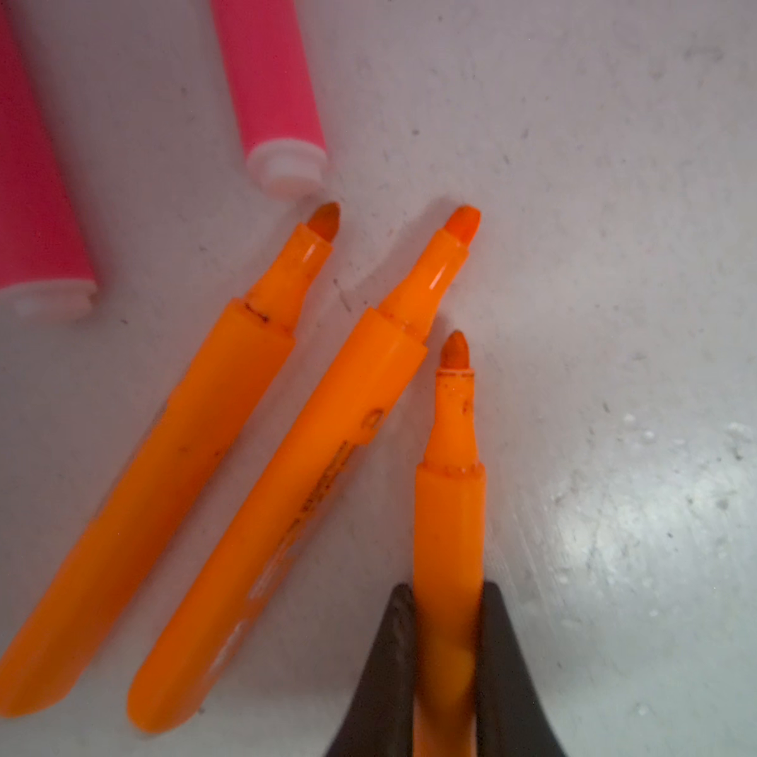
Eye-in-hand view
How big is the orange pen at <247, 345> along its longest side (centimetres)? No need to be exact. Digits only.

12

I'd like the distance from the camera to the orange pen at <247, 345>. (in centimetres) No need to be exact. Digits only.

8

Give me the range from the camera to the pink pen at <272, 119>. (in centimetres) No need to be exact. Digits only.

8

